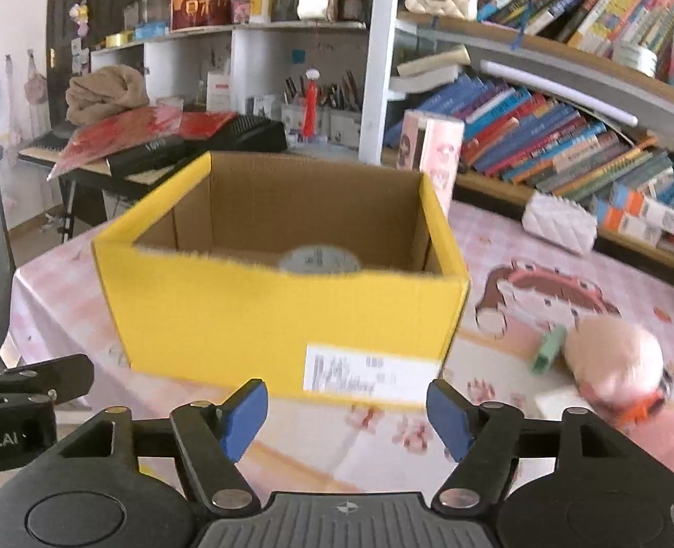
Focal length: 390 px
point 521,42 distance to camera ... 49.8cm.
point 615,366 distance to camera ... 22.9cm.
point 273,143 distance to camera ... 80.7cm.
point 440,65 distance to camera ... 62.1cm.
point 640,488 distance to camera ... 4.5cm.
